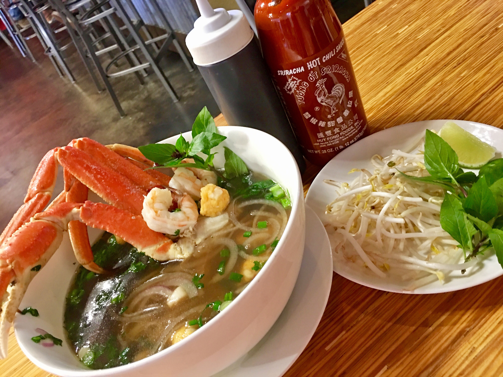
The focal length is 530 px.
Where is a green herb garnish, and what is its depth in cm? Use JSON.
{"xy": [195, 147], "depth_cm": 46.5}
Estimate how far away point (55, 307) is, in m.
0.44
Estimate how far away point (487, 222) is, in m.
0.37
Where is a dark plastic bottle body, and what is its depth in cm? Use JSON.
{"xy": [250, 96], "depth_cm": 47.0}
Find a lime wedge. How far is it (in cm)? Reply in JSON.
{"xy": [467, 146], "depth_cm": 43.6}
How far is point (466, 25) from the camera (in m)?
0.58
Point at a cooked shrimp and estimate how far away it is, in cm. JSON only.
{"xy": [163, 213], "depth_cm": 44.4}
